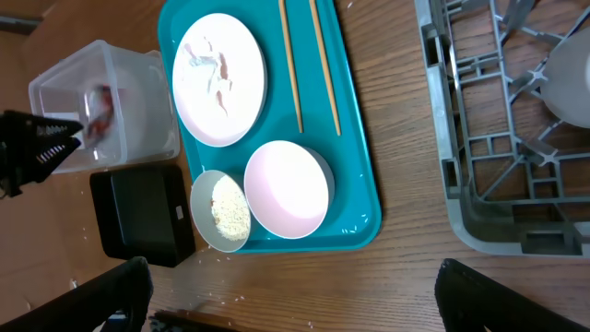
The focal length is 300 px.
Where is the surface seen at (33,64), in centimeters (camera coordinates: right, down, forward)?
(-71.0, -27.7, 81.3)

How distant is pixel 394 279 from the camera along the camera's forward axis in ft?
1.15

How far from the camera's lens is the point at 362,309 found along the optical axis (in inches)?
14.90

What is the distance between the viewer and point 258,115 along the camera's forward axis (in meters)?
0.41

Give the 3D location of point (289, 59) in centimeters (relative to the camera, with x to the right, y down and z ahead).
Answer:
(-0.4, -13.3, 37.7)

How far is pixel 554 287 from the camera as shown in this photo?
0.884ft

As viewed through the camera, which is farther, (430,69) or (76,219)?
(76,219)

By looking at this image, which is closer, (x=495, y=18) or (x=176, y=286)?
(x=495, y=18)

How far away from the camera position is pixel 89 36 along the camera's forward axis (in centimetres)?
63.7

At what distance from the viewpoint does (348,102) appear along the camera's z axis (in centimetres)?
34.6

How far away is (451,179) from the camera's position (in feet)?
0.72

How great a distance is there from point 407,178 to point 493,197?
8.1cm

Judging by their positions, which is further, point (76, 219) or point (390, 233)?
point (76, 219)

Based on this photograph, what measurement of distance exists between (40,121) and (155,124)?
146mm

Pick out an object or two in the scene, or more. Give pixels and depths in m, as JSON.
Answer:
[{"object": "dish rack", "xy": [479, 184], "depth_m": 0.282}]

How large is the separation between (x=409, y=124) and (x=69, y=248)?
0.99 metres

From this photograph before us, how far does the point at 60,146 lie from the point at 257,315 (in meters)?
0.39

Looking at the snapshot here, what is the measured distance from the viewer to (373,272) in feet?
1.19
